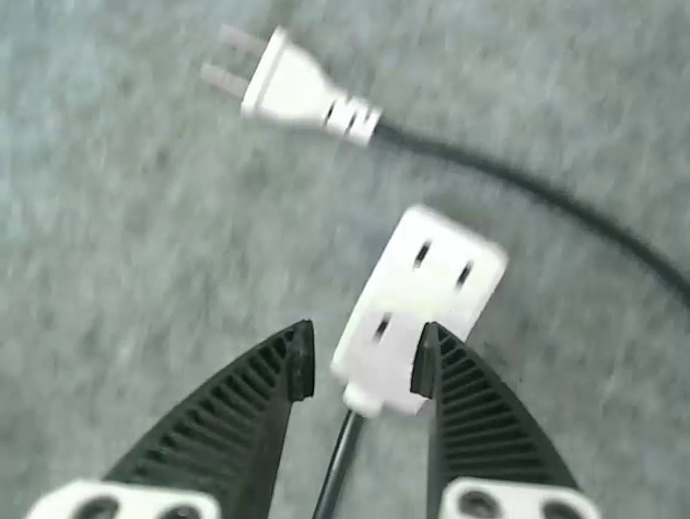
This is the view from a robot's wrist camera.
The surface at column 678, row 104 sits 0.15 metres from the camera.
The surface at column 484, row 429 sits 0.09 metres from the camera.
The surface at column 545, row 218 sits 0.15 metres from the camera.
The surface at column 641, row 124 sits 0.15 metres from the camera.
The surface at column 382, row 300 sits 0.13 metres from the camera.
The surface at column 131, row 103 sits 0.16 metres from the camera.
